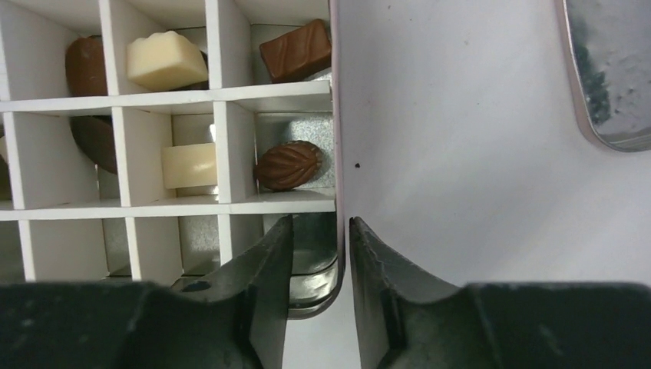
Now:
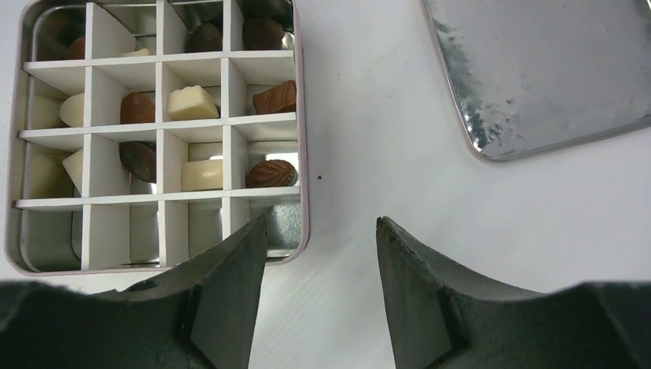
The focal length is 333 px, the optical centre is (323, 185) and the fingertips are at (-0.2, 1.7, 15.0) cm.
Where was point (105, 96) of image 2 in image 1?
[32, 47]
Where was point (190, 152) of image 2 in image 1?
[175, 126]
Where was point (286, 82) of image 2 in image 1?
[311, 22]
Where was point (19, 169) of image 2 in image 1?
out of view
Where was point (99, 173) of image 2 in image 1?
[38, 171]
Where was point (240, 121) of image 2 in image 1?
[239, 93]
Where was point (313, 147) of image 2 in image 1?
[349, 120]
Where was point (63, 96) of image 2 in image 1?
out of view
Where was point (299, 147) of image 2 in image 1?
[333, 125]
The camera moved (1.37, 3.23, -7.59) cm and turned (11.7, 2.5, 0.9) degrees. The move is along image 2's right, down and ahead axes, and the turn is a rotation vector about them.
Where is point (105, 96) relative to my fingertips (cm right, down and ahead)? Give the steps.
Match in image 1: (32, 47)
Lens distortion: small
Without the rotation = (32, 47) rotated by (-11.7, -2.5, -0.9) degrees = (23, 122)
Parallax in x = 23 - 105 = -82 px
Pixels from centre = 23 - 323 = -300 px
Depth = (focal length · move right - pixels from centre · move ahead) / parallax = (333 · 1.37 - (-300) · (-7.59)) / (-82) = (456.21 - 2277) / (-82) = -1820.79 / (-82) = 22.2 cm
Right of the camera ≈ -14.7 cm
Down from the camera ≈ -6.0 cm
From the fingertips = (right, down, depth) - fingertips = (-14.7, -6.0, 22.2) - (-0.2, 1.7, 15.0) = (-14.5, -7.7, 7.2) cm
Between the fingers? no
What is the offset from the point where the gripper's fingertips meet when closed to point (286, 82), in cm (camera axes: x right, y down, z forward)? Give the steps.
Match in image 1: (311, 22)
Lens distortion: small
Without the rotation = (311, 22) rotated by (-11.7, -2.5, -0.9) degrees = (296, 100)
Parallax in y = 100 - 82 = 18 px
Pixels from centre = 100 - 185 = -85 px
Depth = (focal length · move down - pixels from centre · move ahead) / parallax = (333 · 3.23 - (-85) · (-7.59)) / 18 = (1075.59 - 645.15) / 18 = 430.44 / 18 = 23.9 cm
Right of the camera = (x - centre x) · depth / focal length = (286 - 323) · 23.9 / 333 = -2.7 cm
Down from the camera = (y - centre y) · depth / focal length = (82 - 185) · 23.9 / 333 = -7.4 cm
From the fingertips = (right, down, depth) - fingertips = (-2.7, -7.4, 23.9) - (-0.2, 1.7, 15.0) = (-2.5, -9.1, 8.9) cm
Between the fingers? no
